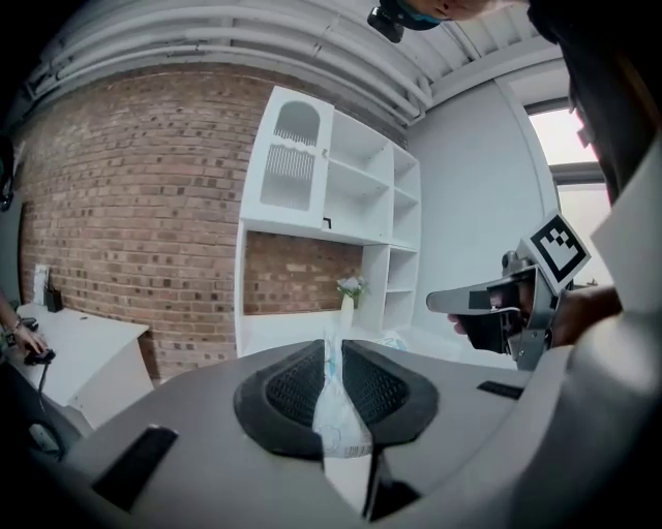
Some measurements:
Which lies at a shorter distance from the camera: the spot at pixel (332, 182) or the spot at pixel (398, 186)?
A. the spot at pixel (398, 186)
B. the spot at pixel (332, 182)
B
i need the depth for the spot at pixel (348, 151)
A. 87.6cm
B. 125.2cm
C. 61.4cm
A
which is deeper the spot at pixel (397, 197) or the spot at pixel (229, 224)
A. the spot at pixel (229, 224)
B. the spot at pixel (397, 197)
B
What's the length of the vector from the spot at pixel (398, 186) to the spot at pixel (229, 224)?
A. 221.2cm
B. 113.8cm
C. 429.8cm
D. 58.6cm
B
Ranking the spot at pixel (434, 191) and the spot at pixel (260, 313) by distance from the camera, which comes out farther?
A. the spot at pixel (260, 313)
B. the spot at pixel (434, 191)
B
